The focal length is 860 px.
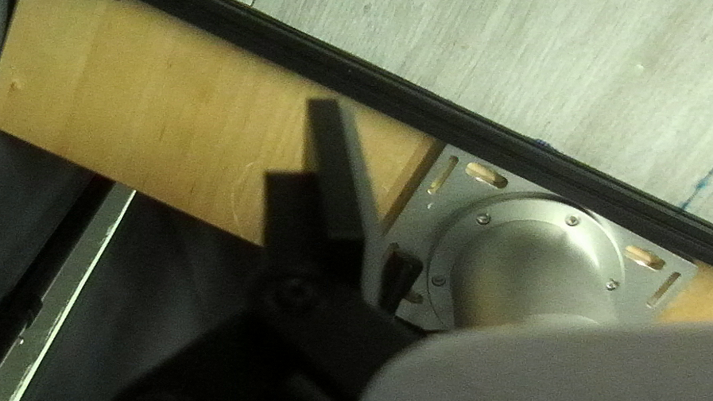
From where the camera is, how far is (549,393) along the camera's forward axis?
0.080 metres

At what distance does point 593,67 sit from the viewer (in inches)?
21.38

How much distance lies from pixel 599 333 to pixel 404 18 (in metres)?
0.462

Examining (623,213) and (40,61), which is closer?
(40,61)

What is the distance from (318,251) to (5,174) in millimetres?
447

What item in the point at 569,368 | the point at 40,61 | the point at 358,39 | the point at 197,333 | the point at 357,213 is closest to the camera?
the point at 569,368

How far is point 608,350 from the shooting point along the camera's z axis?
0.085m

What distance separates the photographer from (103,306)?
0.613m

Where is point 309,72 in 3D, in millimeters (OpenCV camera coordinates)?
(-29, -79, 523)

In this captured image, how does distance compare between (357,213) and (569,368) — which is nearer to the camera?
(569,368)

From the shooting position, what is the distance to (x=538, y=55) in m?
0.541

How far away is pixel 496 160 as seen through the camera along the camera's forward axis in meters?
0.569

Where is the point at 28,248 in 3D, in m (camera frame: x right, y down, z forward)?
(-0.229, 0.035, 0.578)

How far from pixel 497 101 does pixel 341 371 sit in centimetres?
47.3

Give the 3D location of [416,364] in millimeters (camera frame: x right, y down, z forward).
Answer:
(5, 15, 83)

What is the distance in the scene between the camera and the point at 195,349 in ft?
0.349

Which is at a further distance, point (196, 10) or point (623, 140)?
point (623, 140)

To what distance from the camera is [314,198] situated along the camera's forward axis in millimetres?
121

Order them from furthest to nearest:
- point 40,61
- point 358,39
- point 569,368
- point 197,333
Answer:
1. point 197,333
2. point 358,39
3. point 40,61
4. point 569,368

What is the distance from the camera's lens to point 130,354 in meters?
0.613

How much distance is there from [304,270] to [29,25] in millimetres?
403

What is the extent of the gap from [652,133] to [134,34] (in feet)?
1.068

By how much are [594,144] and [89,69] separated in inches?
12.51
